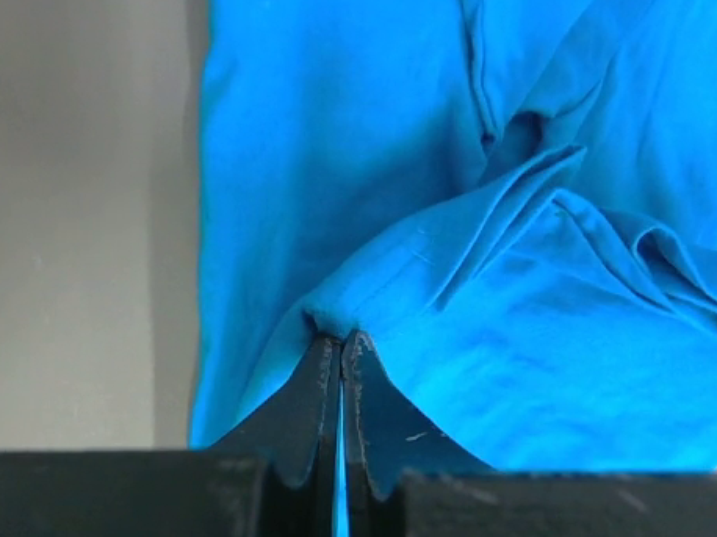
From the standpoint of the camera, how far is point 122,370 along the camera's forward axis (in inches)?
7.94

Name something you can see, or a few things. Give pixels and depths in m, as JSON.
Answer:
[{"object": "shirt", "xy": [346, 127], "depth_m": 0.190}]

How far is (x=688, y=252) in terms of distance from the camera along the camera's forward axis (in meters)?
0.183

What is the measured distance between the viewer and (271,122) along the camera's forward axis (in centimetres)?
18.3

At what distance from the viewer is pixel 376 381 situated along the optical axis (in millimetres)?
110

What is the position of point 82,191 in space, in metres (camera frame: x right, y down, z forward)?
(-0.082, -0.023, 0.178)

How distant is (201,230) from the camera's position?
0.190 meters

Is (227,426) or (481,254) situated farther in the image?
(227,426)

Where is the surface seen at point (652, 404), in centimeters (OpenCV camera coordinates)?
(12.4, 5.8, 26.2)

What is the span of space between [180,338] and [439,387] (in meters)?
0.097

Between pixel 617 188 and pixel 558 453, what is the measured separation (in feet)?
0.379

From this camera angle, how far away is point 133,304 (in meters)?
0.195

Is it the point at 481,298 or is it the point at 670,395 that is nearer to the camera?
the point at 481,298

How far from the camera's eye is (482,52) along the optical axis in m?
0.192

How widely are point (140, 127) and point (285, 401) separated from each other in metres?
0.113

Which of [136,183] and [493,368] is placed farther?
[493,368]

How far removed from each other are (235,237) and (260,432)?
0.114m

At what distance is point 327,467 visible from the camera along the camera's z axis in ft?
0.255
